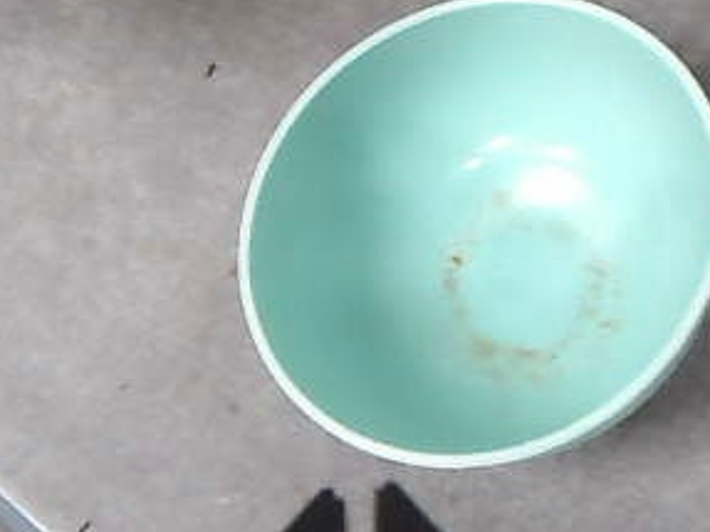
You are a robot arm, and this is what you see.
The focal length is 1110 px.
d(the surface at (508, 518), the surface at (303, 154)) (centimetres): 11
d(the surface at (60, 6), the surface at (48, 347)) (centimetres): 14
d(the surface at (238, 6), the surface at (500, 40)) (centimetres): 13
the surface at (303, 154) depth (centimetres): 29
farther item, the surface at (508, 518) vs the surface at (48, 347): surface at (48, 347)
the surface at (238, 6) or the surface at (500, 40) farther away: surface at (238, 6)
